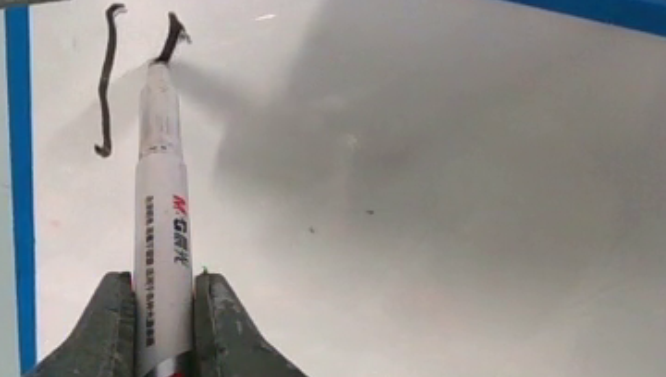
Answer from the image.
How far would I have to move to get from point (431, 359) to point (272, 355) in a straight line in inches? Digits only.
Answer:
4.7
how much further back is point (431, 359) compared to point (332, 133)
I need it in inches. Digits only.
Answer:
1.4
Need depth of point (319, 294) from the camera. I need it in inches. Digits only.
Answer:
8.1
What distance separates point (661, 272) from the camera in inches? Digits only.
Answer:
7.4
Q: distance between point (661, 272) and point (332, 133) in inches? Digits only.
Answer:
3.0
